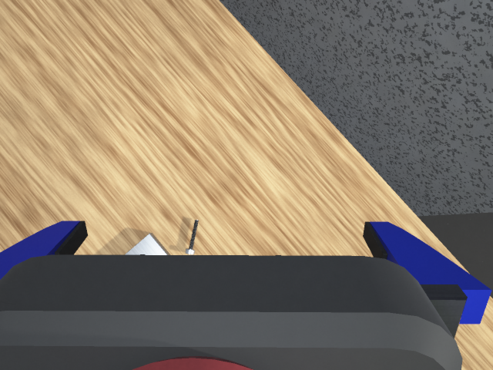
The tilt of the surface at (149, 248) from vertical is 90 degrees.
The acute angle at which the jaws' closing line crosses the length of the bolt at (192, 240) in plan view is 79 degrees.
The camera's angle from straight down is 6 degrees.
